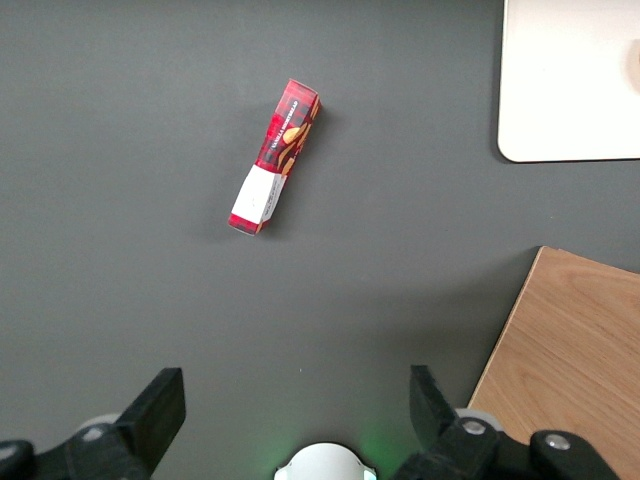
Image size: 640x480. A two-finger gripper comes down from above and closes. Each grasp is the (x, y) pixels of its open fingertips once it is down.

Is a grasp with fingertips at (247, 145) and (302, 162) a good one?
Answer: Yes

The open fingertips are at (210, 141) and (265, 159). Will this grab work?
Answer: No

